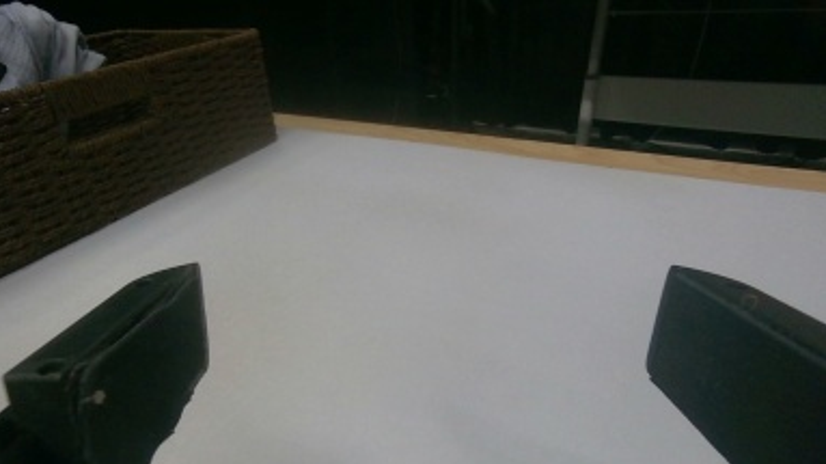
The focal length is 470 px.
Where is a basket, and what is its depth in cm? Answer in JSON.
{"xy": [54, 156], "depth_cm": 35.6}
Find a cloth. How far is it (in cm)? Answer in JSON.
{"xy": [37, 44], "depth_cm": 39.7}
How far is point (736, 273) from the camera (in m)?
0.282
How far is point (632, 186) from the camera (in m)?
0.387
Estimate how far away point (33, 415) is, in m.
0.055
